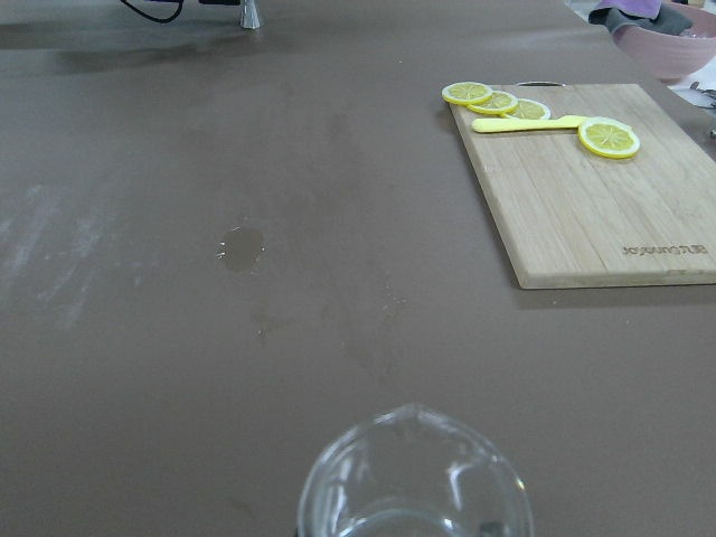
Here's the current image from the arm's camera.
[request] closer one? point (493,104) / point (18,356)
[reply] point (18,356)
[request] between point (429,196) and point (304,314) which is further from camera
[reply] point (429,196)
[request] Is point (365,518) or is point (226,87) the farther one from the camera?
[reply] point (226,87)
[request] distance from camera to point (482,121)?
[reply] approximately 54.6 centimetres
[request] How far off is point (482,121) from point (429,196)?
[reply] approximately 12.2 centimetres
[request] Work out how far point (365,518) is from point (493,104).
[reply] approximately 46.6 centimetres
